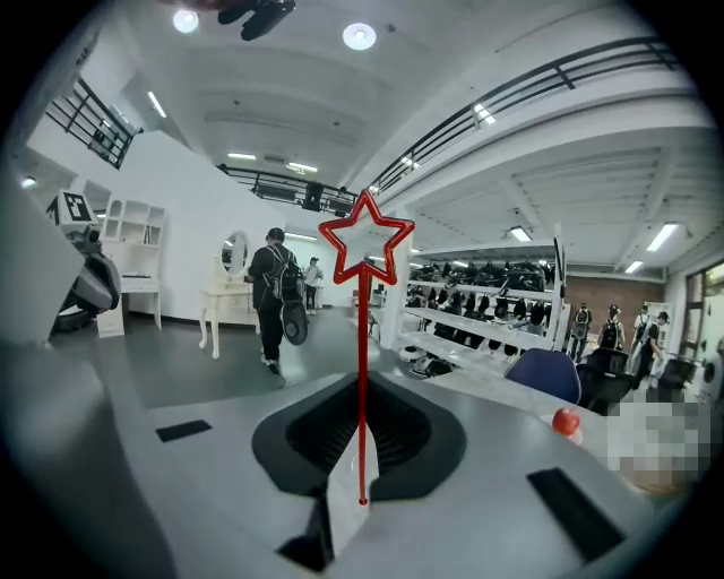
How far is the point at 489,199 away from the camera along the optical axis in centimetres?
223.9

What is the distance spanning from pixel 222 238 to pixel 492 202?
422.2 cm

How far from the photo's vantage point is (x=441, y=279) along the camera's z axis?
2559mm

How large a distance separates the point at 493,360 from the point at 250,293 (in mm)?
3171

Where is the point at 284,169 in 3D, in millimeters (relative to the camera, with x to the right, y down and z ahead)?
(-3433, -5325, 6313)

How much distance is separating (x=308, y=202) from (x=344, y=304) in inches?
140.99

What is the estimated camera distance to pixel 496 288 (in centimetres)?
136.4

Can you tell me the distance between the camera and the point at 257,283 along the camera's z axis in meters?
1.723

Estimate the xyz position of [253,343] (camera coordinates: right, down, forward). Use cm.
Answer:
(-161.4, 80.2, 226.0)

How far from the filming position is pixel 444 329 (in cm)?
259.9

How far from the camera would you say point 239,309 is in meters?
1.867

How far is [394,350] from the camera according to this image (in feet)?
8.960

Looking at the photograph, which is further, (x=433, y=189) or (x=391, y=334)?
(x=391, y=334)

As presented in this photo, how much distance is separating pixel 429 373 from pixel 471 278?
4.114 feet

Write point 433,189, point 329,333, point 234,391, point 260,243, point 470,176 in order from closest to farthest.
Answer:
point 234,391 → point 470,176 → point 433,189 → point 260,243 → point 329,333

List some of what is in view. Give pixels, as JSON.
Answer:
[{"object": "star stick", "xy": [362, 340]}]

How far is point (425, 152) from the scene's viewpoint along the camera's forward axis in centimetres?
263.4

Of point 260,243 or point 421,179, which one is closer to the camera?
point 421,179
